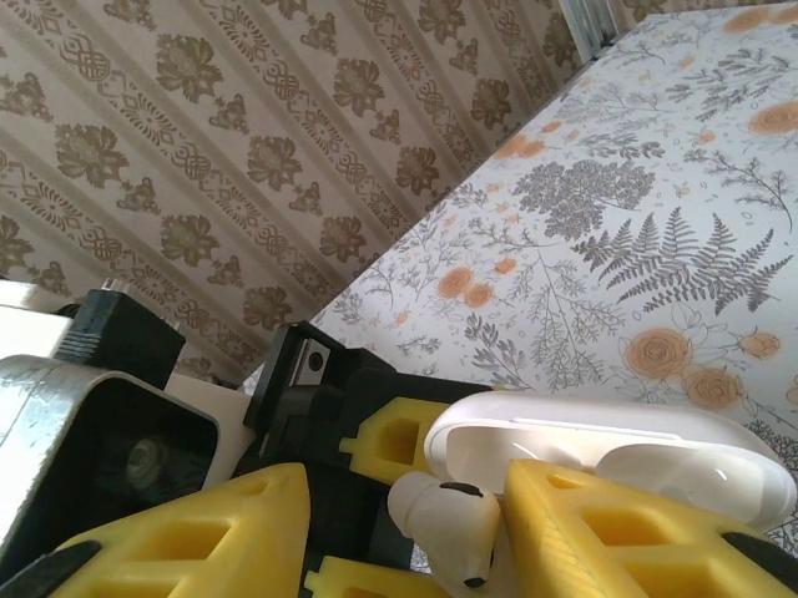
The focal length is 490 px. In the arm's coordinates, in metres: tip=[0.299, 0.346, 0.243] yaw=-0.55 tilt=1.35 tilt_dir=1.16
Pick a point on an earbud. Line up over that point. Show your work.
Earbud: at (439, 511)
Spot straight below the gripper: (409, 484)
Offset right in the picture ≈ 0.006 m
Offset up in the picture ≈ -0.007 m
Picture right, in the arm's axes = (cos(yaw), sin(yaw)) = (cos(-0.55), sin(-0.55)) = (0.853, -0.523)
Picture up, in the arm's axes = (-sin(yaw), cos(yaw)) = (0.523, 0.853)
Move = offset right · picture right + offset up · picture up = 0.006 · (0.853, -0.523) + (-0.007) · (0.523, 0.853) = (0.001, -0.009) m
Goal = tip + move = (0.299, 0.346) + (0.001, -0.009) = (0.300, 0.337) m
Length of the move = √(0.001² + (-0.009)²) = 0.009 m
Already lined up (within 0.02 m)? 0.009 < 0.02, so yes
